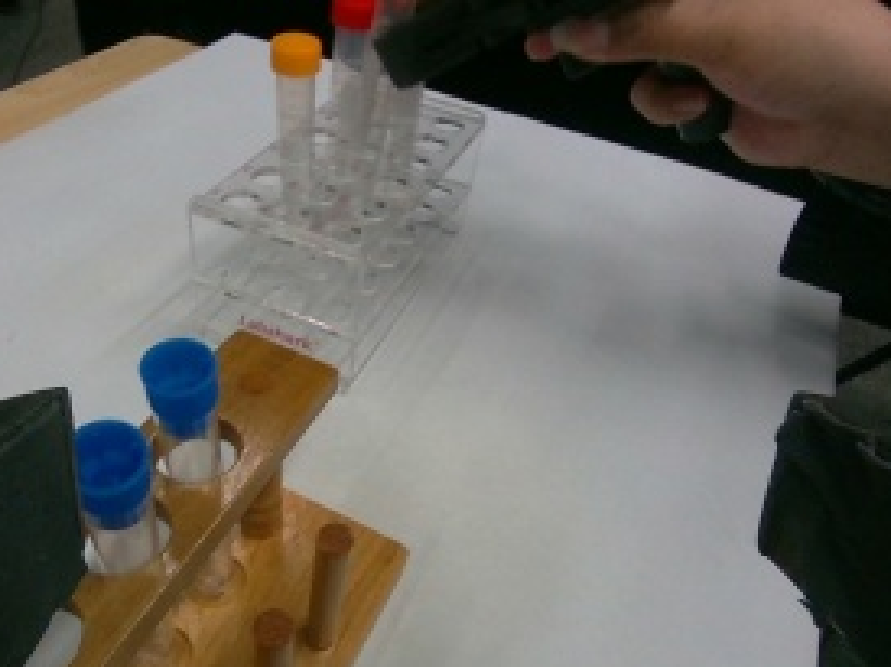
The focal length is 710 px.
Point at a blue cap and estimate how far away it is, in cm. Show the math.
Location: (180, 359)
Endpoints: (178, 340), (178, 434)
Size in pixels = 434 − 340 = 94 px
Real size ≈ 2.1 cm
Distance = focal length × real size / size in pixels = 710 × 2.1 / 94 = 15.9 cm
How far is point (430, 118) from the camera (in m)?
0.366
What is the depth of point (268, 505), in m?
0.234
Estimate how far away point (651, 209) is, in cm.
45.8
